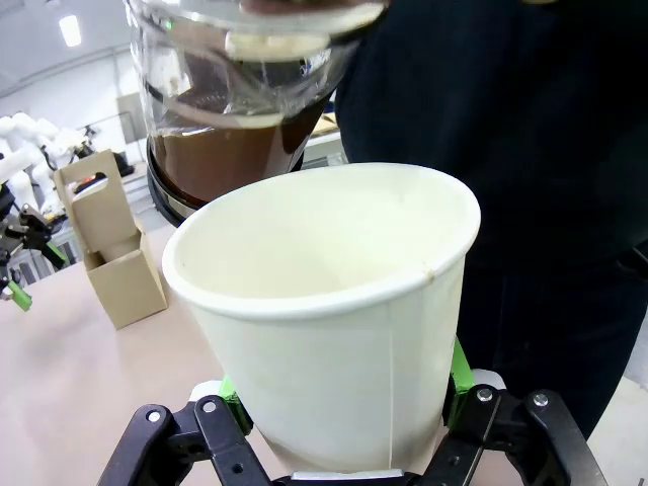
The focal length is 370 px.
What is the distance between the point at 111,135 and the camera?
17.033 ft

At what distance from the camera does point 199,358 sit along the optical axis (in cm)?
35.7

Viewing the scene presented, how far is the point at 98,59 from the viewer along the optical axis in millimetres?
4664

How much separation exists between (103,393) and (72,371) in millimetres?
84

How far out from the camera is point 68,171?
1.346 feet

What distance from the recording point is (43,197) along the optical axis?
7.434 feet

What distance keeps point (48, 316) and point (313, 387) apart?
2.106 feet

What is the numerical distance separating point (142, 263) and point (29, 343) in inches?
10.23

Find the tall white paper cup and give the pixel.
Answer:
[334,303]

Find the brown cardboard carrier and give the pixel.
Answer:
[112, 254]

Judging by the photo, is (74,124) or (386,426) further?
(74,124)

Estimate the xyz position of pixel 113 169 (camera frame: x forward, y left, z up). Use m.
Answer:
(0.453, 0.296, 0.115)

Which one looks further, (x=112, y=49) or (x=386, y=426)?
(x=112, y=49)

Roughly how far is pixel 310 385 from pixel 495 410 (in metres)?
0.05

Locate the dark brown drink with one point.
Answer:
(225, 159)

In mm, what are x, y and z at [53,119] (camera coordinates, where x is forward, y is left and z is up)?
(4523, 4353, 2110)

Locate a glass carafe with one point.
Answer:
[243, 91]

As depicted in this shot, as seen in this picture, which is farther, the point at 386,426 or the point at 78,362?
the point at 78,362

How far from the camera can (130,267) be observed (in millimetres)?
424

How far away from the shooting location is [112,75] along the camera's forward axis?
4902 mm

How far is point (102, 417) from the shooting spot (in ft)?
0.95
